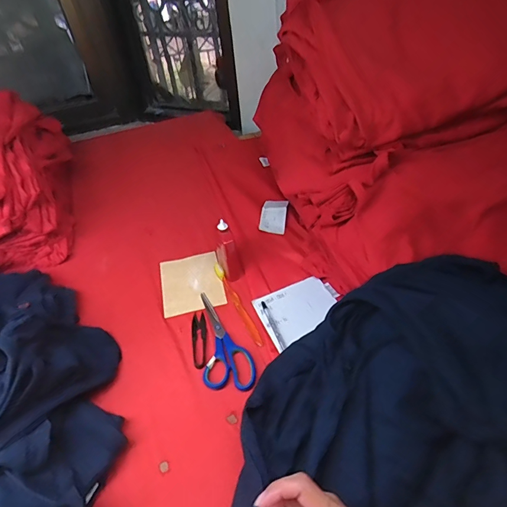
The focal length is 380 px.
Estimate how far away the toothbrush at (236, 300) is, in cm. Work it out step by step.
Edge pixels: (215, 264), (262, 346)
Real span across the line of sight ≈ 15.7 cm
Span in pixels = sqrt((262 - 215)^2 + (346 - 264)^2) = 95 px
Depth = focal length * real span / span in pixels = 380 * 15.7 / 95 = 62.8 cm
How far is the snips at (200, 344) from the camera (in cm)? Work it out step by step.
Edge pixels: (200, 313), (200, 369)
Real span across the line of sight ≈ 8.9 cm
Span in pixels = 369 - 313 = 56 px
Depth = focal length * real span / span in pixels = 380 * 8.9 / 56 = 60.4 cm
